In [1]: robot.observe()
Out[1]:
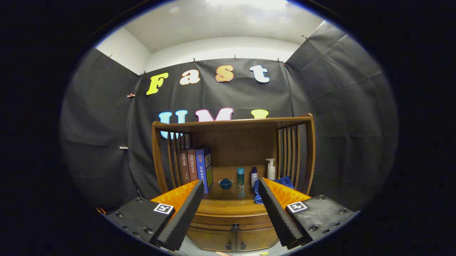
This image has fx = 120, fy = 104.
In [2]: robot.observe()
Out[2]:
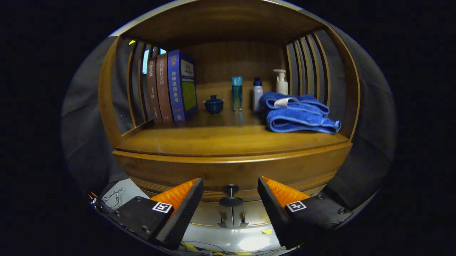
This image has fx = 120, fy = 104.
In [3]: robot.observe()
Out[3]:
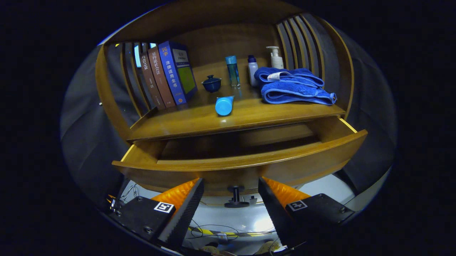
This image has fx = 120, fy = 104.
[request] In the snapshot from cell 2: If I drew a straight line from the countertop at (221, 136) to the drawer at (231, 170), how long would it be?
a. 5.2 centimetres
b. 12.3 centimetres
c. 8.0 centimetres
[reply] c
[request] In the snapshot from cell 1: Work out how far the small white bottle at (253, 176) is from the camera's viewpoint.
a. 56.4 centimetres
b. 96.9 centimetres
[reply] a
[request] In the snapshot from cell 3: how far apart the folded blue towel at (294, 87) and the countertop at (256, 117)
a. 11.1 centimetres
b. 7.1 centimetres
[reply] a
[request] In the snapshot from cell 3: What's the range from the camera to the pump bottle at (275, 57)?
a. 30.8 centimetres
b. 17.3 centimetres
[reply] a
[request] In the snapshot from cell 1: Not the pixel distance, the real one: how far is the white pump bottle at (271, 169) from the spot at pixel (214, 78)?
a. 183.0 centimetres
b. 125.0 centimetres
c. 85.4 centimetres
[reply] b
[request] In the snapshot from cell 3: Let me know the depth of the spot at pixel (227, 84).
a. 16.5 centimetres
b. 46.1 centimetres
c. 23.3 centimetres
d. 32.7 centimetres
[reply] b
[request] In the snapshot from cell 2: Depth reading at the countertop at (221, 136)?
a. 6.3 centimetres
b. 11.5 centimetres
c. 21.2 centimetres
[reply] c
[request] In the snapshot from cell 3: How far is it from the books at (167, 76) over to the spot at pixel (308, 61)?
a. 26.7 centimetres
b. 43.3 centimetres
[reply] b
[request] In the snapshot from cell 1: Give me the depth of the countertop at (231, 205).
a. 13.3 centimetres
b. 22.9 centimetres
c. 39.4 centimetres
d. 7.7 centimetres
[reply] c
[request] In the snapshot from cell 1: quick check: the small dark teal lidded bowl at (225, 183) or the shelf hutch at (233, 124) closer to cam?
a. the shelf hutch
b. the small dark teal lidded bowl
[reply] a
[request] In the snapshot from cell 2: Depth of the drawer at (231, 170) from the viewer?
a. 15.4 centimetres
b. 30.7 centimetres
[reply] a
